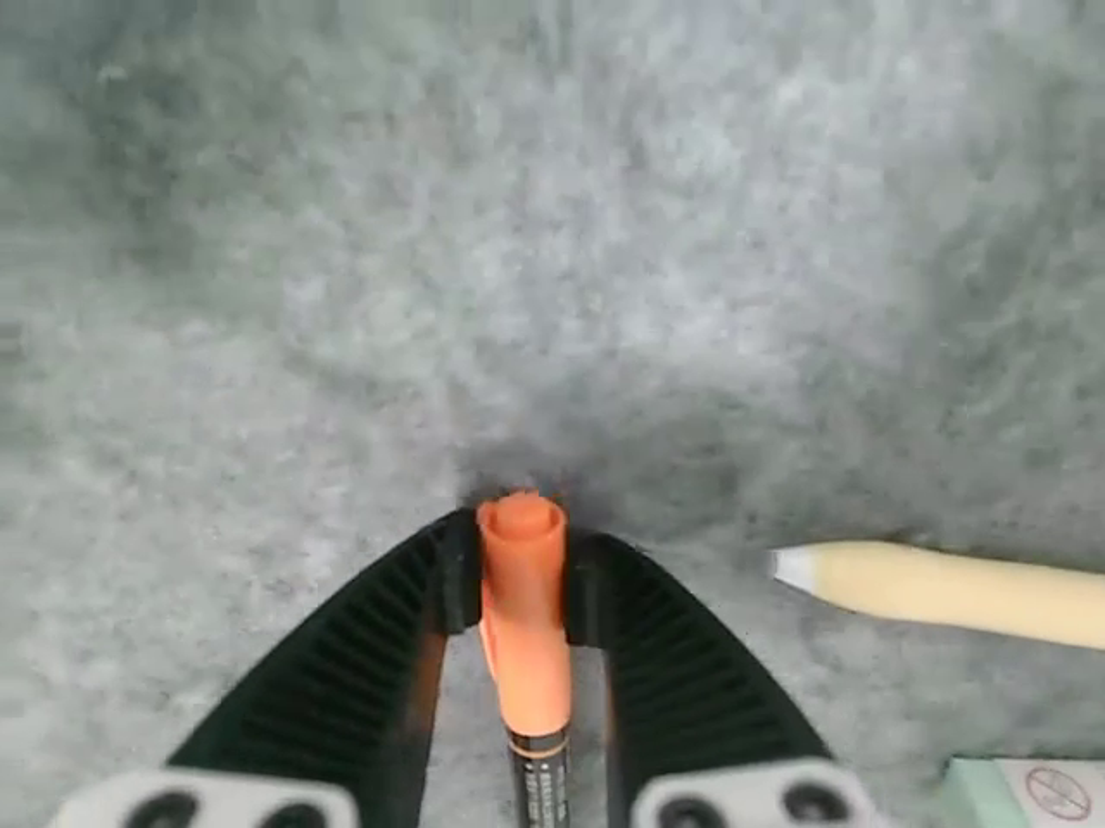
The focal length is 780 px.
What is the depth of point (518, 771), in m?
0.133
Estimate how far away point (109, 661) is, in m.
0.137
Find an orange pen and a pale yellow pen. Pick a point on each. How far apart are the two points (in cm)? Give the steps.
Orange pen: pixel (522, 602), depth ≈ 11.2 cm
Pale yellow pen: pixel (943, 585), depth ≈ 11.4 cm
Offset in the image plane ≈ 6.2 cm
Depth offset = 11.4 - 11.2 = 0.2 cm
Distance = √(offset in the image plane² + depth offset²) = √(6.2² + 0.2²) = 6.2 cm
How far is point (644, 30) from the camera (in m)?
0.089
